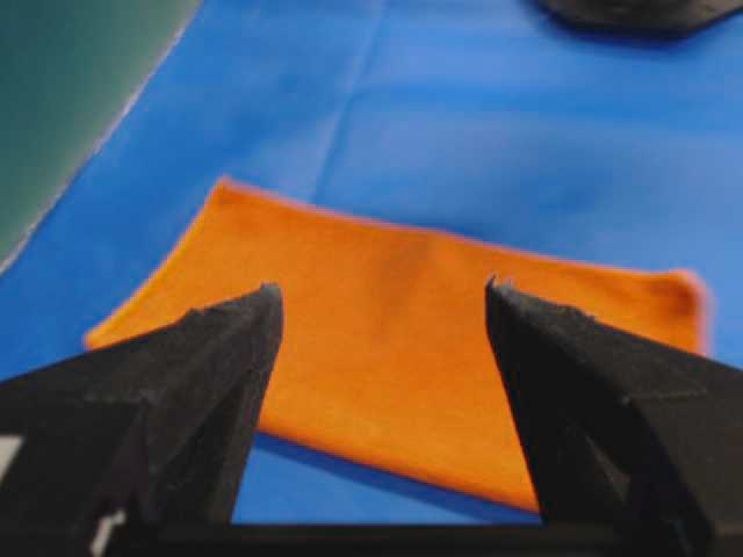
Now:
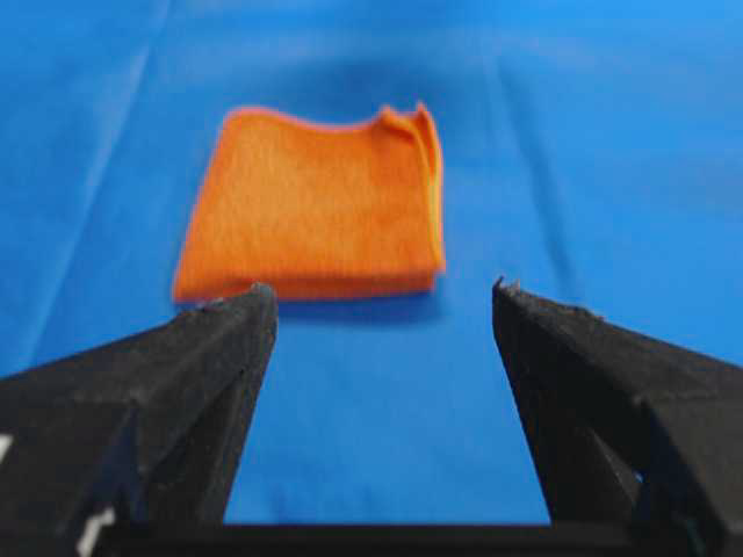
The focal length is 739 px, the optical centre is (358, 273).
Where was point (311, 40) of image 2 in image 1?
[529, 142]
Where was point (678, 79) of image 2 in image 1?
out of view
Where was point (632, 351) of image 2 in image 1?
on the gripper
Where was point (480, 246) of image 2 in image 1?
hidden
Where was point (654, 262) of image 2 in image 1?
out of view
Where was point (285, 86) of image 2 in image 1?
[495, 203]
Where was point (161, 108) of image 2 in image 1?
[352, 211]
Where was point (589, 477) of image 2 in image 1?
on the gripper
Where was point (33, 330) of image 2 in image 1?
hidden
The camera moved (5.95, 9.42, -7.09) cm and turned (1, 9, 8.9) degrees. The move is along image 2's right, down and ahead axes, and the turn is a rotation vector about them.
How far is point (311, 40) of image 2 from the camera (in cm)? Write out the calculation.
Match in image 1: (529, 142)
Lens distortion: small
Corrected for the turn = (529, 142) rotated by (-1, -9, -8.9) degrees = (390, 142)
Disparity in y = 142 - 40 = 102 px
Pixels from centre = 142 - 273 = -131 px
Depth = (focal length * move down - pixels from centre * move ahead) / disparity = (739 * 9.42 - (-131) * (-7.09)) / 102 = (6961.38 - 928.79) / 102 = 6032.59 / 102 = 59.1 cm
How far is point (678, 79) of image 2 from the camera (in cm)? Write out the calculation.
Match in image 1: out of view, so can't triangulate
Depth by eye ≈ 53.0 cm
